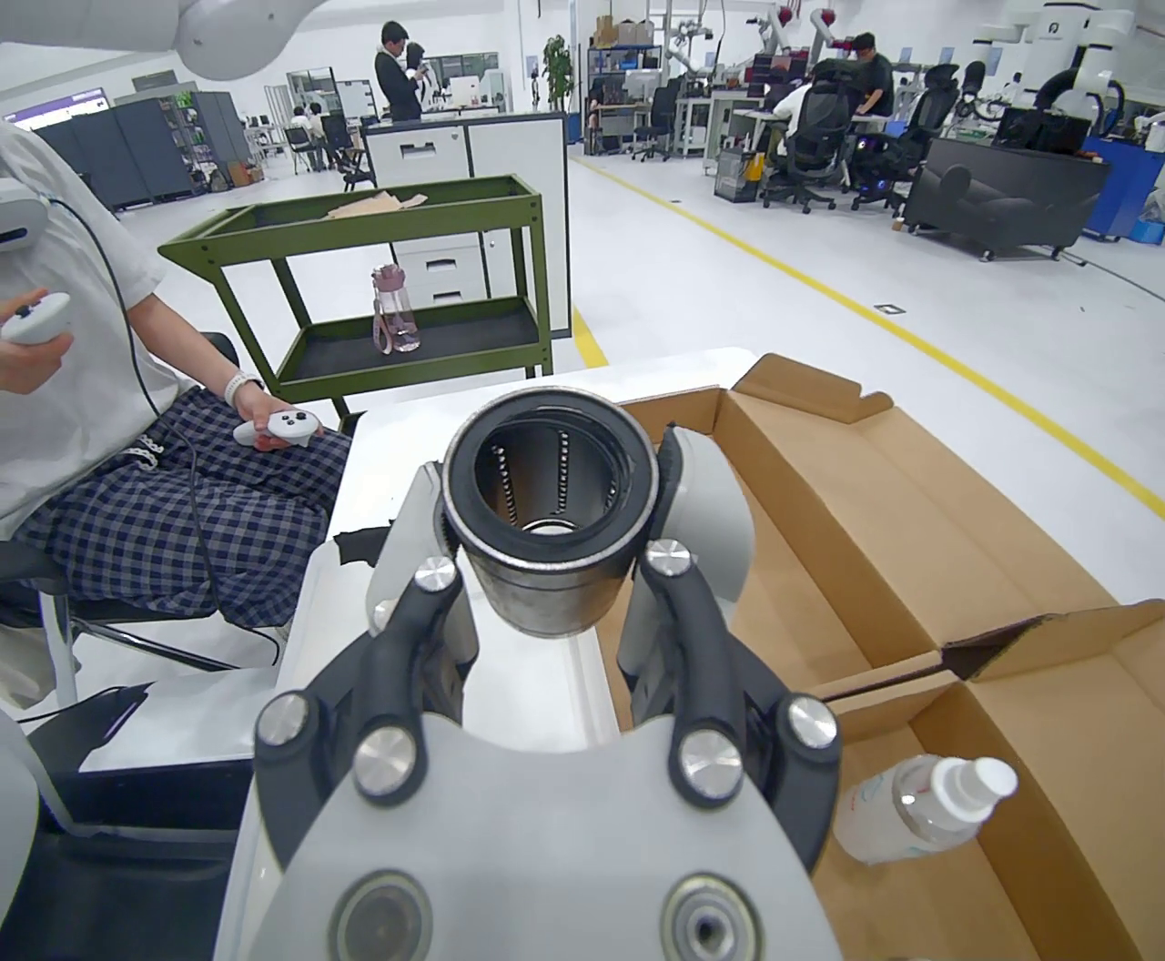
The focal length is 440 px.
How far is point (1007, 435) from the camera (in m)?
1.33
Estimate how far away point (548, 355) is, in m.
1.06
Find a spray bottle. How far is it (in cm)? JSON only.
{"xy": [919, 806], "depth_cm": 17.4}
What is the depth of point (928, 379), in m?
1.60
